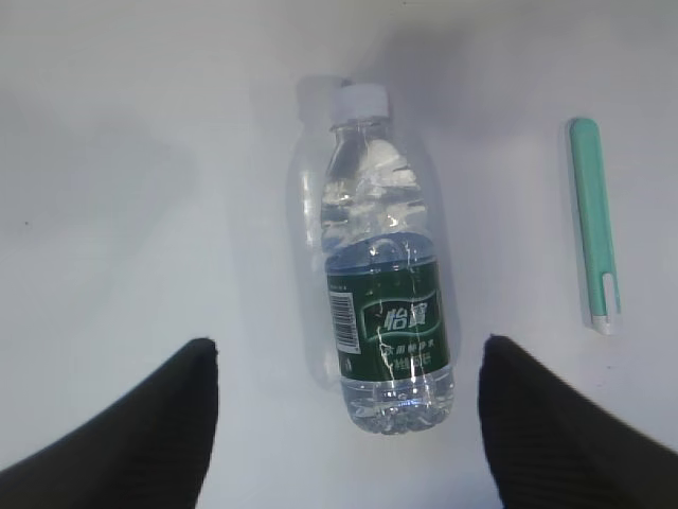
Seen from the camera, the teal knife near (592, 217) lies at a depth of 31.1 cm.
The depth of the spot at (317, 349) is 31.0 cm.
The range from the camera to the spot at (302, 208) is 30.7 cm.
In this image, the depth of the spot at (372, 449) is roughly 31.4 cm.
